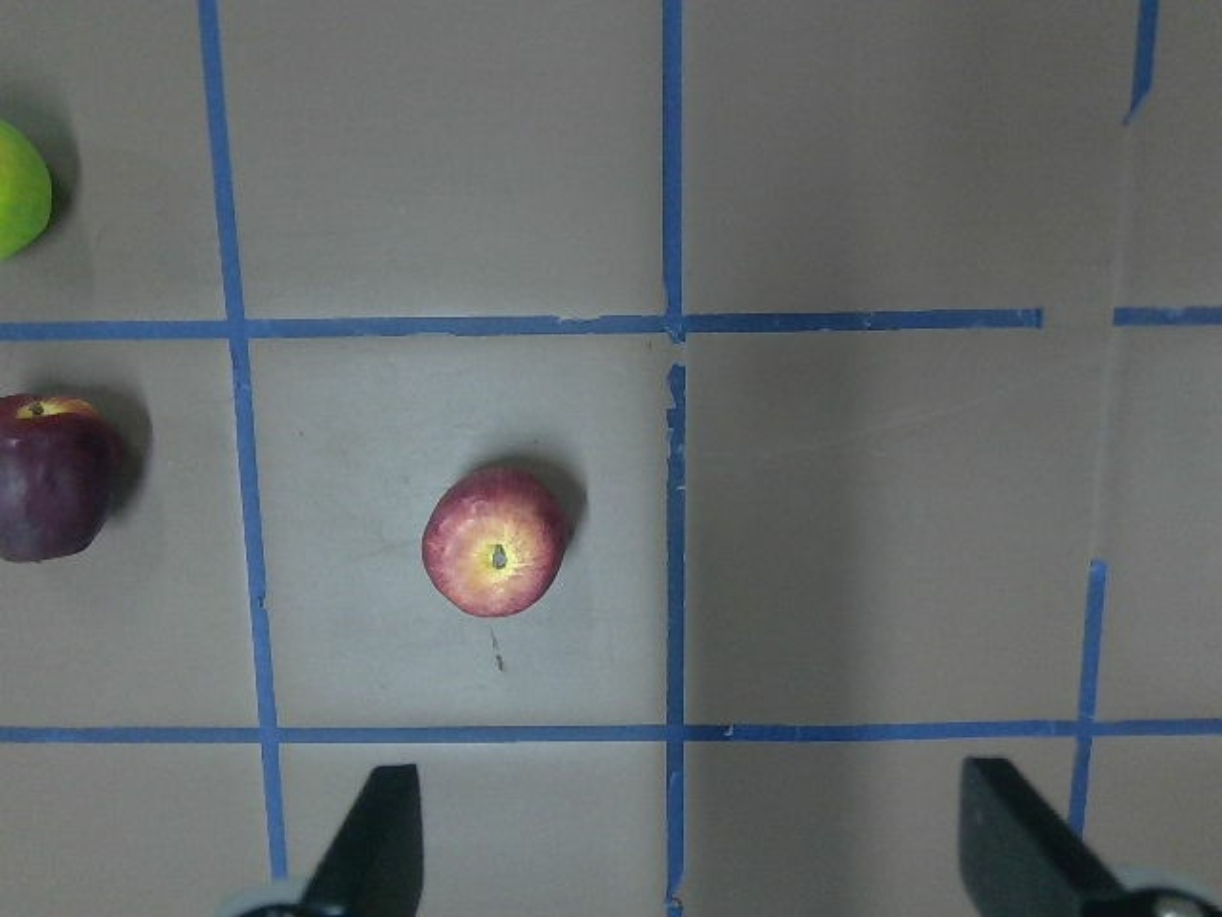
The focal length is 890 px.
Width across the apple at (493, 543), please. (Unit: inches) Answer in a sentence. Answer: The apple at (493, 543) is approximately 2.9 inches in width.
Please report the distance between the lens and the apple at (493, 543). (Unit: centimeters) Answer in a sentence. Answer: Measured from the camera, the apple at (493, 543) is 43.8 centimeters away.
